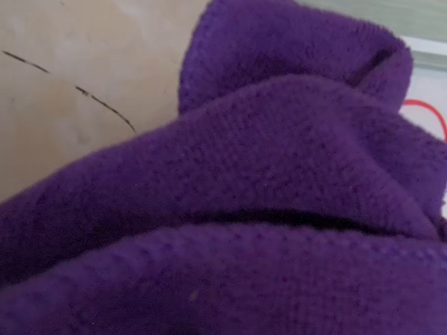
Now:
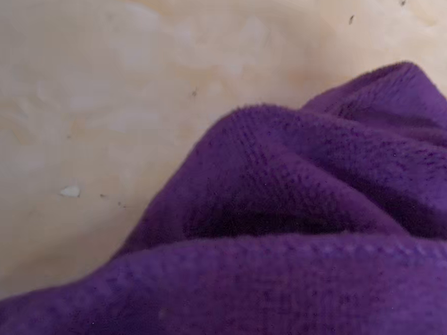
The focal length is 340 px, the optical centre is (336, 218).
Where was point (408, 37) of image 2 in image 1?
out of view
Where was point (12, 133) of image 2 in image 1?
out of view
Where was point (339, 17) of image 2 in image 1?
out of view
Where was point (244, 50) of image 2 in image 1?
out of view
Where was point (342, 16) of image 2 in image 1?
out of view
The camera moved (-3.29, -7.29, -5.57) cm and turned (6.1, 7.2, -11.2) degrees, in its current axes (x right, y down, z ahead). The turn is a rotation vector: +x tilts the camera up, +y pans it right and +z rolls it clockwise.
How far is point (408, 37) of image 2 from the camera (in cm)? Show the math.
Match in image 1: out of view, so can't triangulate
Depth by eye ≈ 23.3 cm
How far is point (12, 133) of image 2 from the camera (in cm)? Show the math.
Match in image 1: out of view, so can't triangulate
Depth by eye ≈ 14.3 cm
